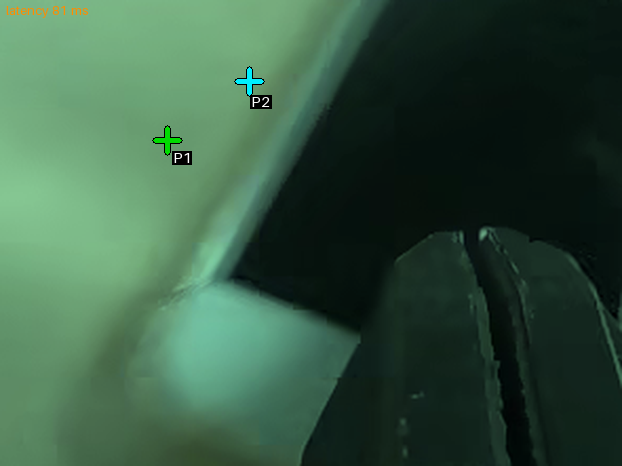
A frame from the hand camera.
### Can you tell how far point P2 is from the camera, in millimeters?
~130 millimetres

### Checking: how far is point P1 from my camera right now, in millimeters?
~122 millimetres

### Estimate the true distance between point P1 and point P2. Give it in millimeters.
~17 millimetres

